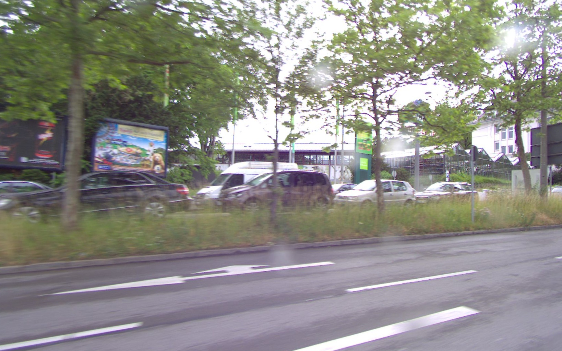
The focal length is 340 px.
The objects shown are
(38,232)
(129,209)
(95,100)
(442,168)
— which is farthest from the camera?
(442,168)

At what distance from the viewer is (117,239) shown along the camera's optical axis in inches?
293

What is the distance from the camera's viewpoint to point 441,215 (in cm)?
1202

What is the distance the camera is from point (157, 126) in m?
19.2

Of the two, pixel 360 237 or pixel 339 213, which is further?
pixel 339 213

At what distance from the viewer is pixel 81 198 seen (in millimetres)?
8647

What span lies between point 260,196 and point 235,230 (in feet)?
5.26

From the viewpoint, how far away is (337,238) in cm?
928

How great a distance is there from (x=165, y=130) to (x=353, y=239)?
1432 centimetres

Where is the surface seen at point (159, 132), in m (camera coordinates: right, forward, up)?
(-7.03, 19.81, 2.40)

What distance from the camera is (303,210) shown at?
406 inches

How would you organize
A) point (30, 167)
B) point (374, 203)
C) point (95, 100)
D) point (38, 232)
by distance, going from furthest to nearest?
1. point (95, 100)
2. point (30, 167)
3. point (374, 203)
4. point (38, 232)

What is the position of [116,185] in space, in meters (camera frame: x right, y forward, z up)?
(-4.03, 8.38, -0.24)

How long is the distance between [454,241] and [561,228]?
6.80 m

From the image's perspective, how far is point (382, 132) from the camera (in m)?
10.9

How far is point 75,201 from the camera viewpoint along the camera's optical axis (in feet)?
25.5

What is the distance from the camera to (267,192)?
1120 centimetres

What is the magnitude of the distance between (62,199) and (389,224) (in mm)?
9226

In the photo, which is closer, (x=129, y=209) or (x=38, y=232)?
(x=38, y=232)

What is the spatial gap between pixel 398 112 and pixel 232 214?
6722 mm

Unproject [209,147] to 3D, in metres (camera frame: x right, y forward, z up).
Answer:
(-8.57, 40.76, 3.15)

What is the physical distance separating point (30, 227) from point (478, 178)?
158 feet

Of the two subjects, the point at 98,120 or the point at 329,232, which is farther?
the point at 98,120
